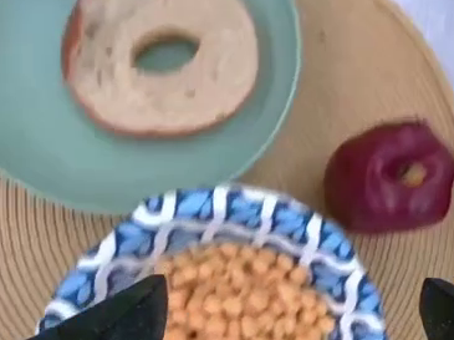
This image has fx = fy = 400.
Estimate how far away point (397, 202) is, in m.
0.20
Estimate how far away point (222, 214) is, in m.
0.22
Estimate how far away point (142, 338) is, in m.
0.09
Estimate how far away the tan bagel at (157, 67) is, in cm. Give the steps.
Actual span ~ 10.8 cm
Edges: (62, 67), (256, 67)
Span in pixels = 256 - 62 = 194 px
Depth = focal length * actual span / span in pixels = 400 * 10.8 / 194 = 22.3 cm
